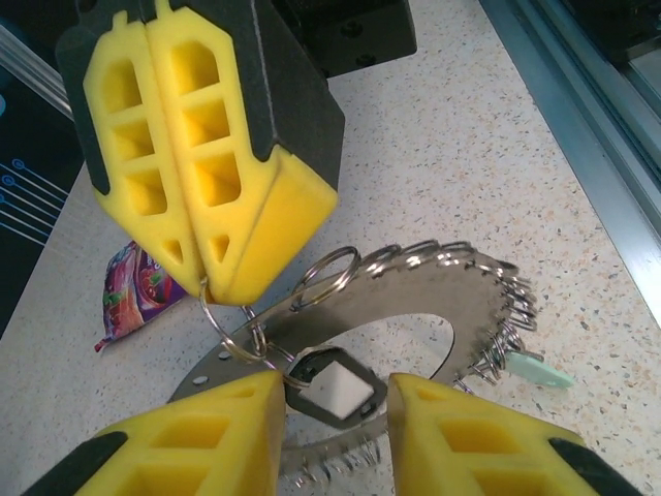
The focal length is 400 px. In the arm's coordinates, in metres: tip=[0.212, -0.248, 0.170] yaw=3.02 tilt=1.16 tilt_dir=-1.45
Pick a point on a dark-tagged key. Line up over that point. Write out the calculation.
Dark-tagged key: at (332, 371)
Going straight down, the gripper lands at: (486, 473)
Offset right in the image ≈ -0.006 m
Offset up in the image ≈ 0.009 m
Image right, in the arm's axes = (cos(yaw), sin(yaw)) = (cos(3.02), sin(3.02)) = (-0.993, 0.121)
Image up, in the arm's axes = (-sin(yaw), cos(yaw)) = (-0.121, -0.993)
Move = offset right · image right + offset up · image up = -0.006 · (-0.993, 0.121) + 0.009 · (-0.121, -0.993) = (0.005, -0.010) m
Target = tip + move = (0.212, -0.248) + (0.005, -0.010) = (0.217, -0.258) m
Distance to move = √(0.005² + (-0.010)²) = 0.011 m
Already lined up (within 0.02 m)? 0.011 < 0.02, so yes
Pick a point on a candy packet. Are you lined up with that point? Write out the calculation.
Candy packet: at (138, 289)
Going straight down, the gripper lands at: (486, 473)
Offset right in the image ≈ -0.288 m
Offset up in the image ≈ 0.165 m
Image right, in the arm's axes = (cos(yaw), sin(yaw)) = (cos(3.02), sin(3.02)) = (-0.993, 0.121)
Image up, in the arm's axes = (-sin(yaw), cos(yaw)) = (-0.121, -0.993)
Move = offset right · image right + offset up · image up = -0.288 · (-0.993, 0.121) + 0.165 · (-0.121, -0.993) = (0.266, -0.199) m
Target = tip + move = (0.212, -0.248) + (0.266, -0.199) = (0.478, -0.447) m
Distance to move = √(0.266² + (-0.199)²) = 0.332 m
Lined up (within 0.02 m)? 0.332 ≥ 0.02, so no
